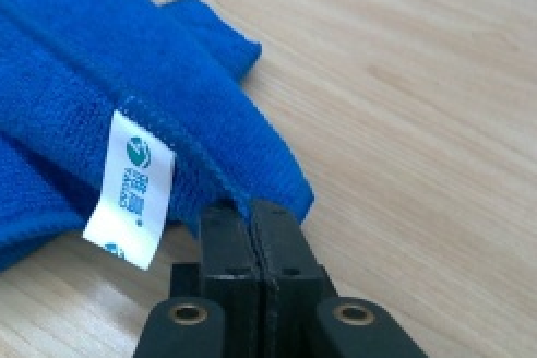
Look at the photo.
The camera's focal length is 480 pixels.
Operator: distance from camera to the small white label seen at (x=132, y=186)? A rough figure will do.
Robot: Approx. 11 centimetres.
